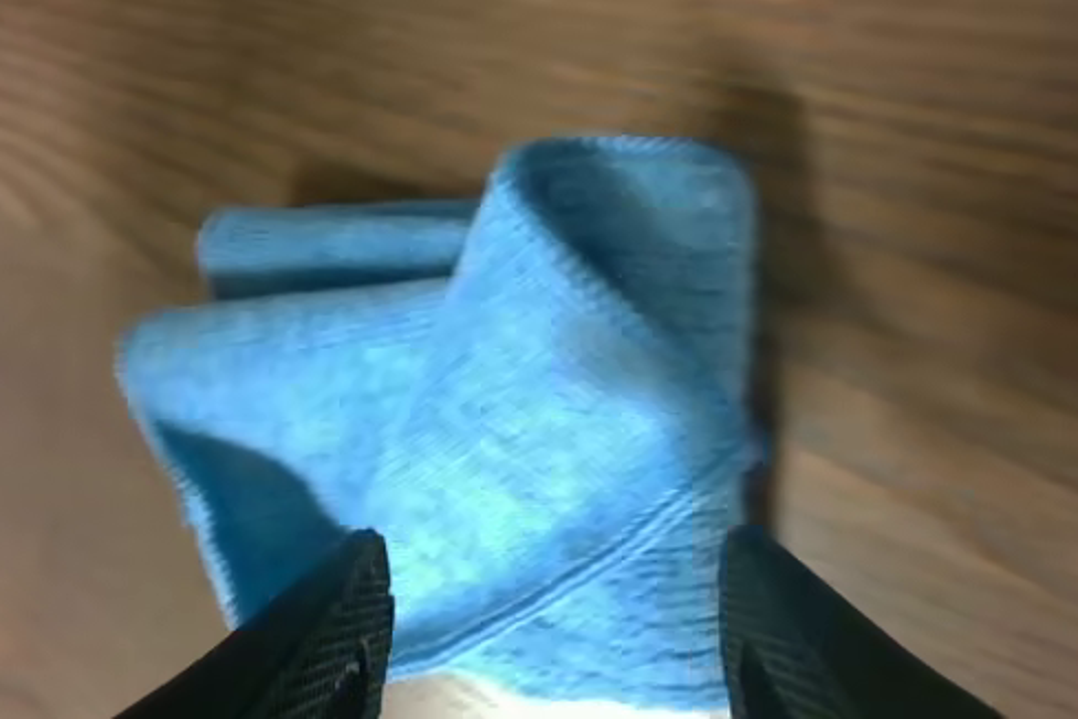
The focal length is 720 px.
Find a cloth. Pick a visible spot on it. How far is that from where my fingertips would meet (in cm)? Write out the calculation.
Where the fingertips would meet: pixel (542, 581), depth ≈ 9.5 cm
Cloth: pixel (450, 378), depth ≈ 13.6 cm
Ahead = object depth − fingertip depth = 13.6 − 9.5 = 4.1 cm
Right of the fingertips ≈ -1.8 cm
Down from the fingertips ≈ -2.4 cm
Total distance = √(ahead² + right² + down²) = √(4.1² + (-1.8)² + (-2.4)²) = 5.1 cm
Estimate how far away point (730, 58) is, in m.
0.168
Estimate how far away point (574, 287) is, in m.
0.121
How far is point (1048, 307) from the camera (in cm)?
14.0
